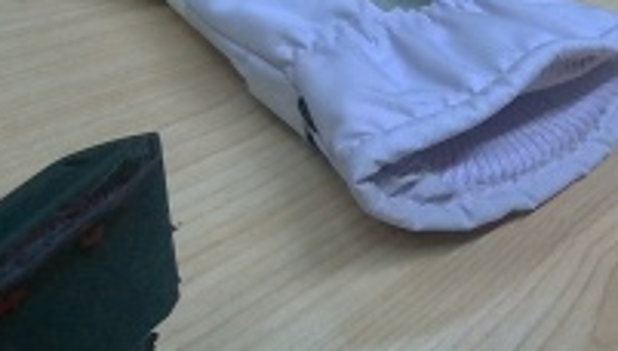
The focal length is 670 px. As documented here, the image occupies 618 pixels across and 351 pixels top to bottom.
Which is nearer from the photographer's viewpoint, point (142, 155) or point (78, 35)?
point (142, 155)

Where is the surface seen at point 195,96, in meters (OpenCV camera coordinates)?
(-0.034, -0.025, 0.217)

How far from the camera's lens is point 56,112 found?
0.212m

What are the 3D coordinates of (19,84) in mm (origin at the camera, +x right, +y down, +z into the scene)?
(-87, -28, 223)

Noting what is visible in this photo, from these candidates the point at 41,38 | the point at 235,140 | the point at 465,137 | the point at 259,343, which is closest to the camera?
the point at 259,343

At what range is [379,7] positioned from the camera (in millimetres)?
199

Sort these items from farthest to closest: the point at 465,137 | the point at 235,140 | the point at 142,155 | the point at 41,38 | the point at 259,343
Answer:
the point at 41,38, the point at 235,140, the point at 465,137, the point at 259,343, the point at 142,155

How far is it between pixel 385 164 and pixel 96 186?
84 mm

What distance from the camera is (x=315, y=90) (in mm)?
169

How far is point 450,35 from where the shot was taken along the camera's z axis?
18.6 cm

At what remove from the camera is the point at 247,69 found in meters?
0.198

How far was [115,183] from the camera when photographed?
8.1cm

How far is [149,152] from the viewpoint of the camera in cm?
8.8

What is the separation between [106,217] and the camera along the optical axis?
7.8cm

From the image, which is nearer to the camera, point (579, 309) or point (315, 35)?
point (579, 309)

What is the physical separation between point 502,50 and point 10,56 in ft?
0.523

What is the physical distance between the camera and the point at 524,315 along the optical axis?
0.151 metres

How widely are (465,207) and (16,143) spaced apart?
126 mm

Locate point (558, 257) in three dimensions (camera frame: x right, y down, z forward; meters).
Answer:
(0.063, 0.021, 0.163)

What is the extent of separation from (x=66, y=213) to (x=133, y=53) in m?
0.171

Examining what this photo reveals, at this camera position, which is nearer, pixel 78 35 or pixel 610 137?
pixel 610 137

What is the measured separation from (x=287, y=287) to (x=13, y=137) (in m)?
0.095
